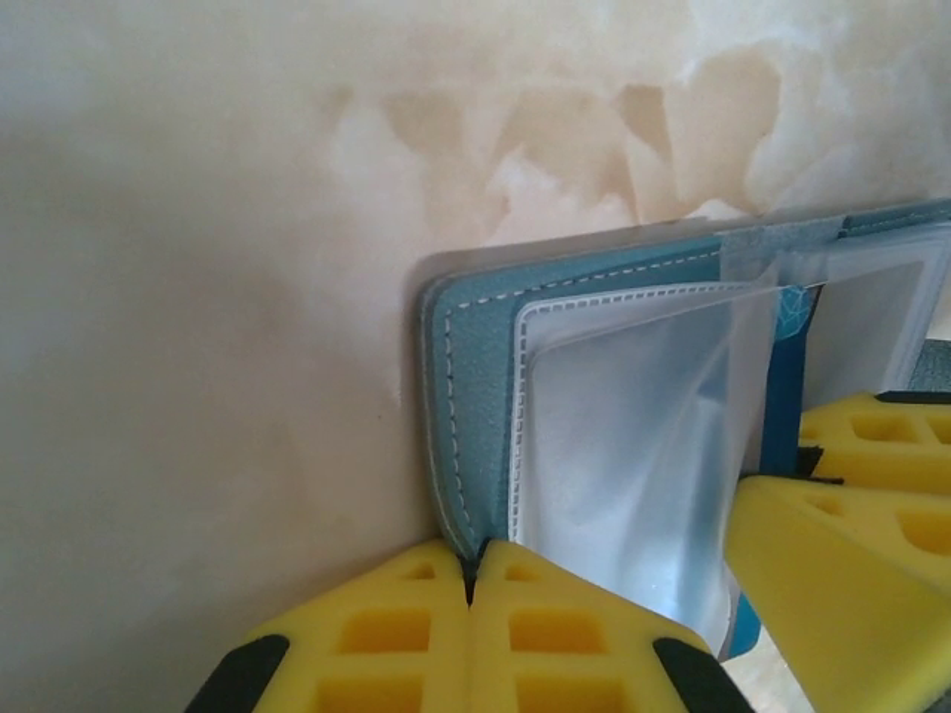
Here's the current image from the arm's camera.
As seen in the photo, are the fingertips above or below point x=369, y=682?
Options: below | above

above

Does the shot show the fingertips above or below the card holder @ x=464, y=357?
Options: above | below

below

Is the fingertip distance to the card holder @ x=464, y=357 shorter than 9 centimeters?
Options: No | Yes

Yes

